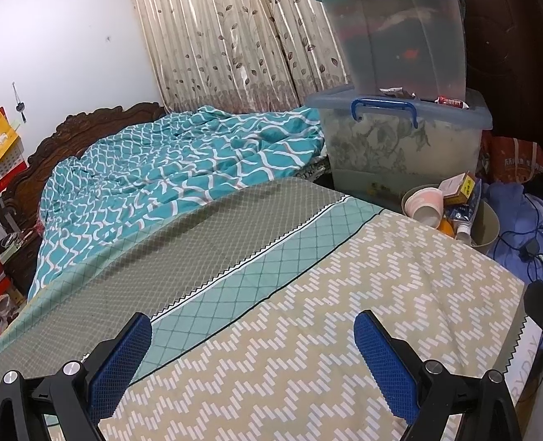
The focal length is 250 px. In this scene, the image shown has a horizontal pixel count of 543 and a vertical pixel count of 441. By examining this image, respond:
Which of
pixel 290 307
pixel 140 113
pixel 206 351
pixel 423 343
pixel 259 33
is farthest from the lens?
pixel 140 113

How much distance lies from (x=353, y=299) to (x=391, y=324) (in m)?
0.057

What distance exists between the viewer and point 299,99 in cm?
134.3

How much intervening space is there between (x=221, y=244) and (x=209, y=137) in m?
1.010

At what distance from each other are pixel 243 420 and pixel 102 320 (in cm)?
30.0

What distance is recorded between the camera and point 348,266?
12.85 inches

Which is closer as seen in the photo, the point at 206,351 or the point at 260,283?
the point at 206,351

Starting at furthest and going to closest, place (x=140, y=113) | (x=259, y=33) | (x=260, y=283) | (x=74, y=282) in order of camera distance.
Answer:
(x=140, y=113), (x=259, y=33), (x=74, y=282), (x=260, y=283)

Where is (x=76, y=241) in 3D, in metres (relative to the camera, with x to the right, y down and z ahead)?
(-0.690, 0.056, 0.703)

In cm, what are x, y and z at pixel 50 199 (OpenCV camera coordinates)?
(-153.6, -19.8, 127.5)

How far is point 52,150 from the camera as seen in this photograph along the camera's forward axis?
1449mm

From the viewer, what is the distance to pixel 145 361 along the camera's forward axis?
251 mm

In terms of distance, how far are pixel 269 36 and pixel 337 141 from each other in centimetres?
101.1

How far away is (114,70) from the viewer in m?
1.708

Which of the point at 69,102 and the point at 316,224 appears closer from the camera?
the point at 316,224

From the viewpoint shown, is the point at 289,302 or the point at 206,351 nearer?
the point at 206,351

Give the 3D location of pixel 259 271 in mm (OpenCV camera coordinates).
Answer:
(-16, 73, 358)

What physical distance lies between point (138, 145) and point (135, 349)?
199.6 centimetres

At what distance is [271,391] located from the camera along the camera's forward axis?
0.203 metres

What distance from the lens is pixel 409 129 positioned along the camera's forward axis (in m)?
0.459

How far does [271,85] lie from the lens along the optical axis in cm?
138.8

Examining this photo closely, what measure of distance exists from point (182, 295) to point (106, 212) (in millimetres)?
708

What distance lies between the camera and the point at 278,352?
0.241 m
